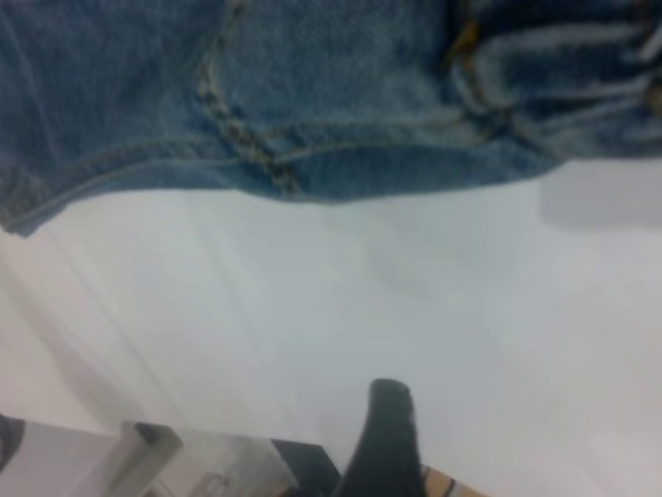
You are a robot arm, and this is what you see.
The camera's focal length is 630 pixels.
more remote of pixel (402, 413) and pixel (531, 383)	pixel (531, 383)
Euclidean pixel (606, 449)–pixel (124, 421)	38 centimeters
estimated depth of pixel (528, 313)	20 centimeters
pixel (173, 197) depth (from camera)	26 centimeters
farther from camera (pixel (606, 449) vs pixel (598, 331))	pixel (606, 449)
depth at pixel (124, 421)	49 centimeters
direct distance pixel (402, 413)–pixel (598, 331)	10 centimeters
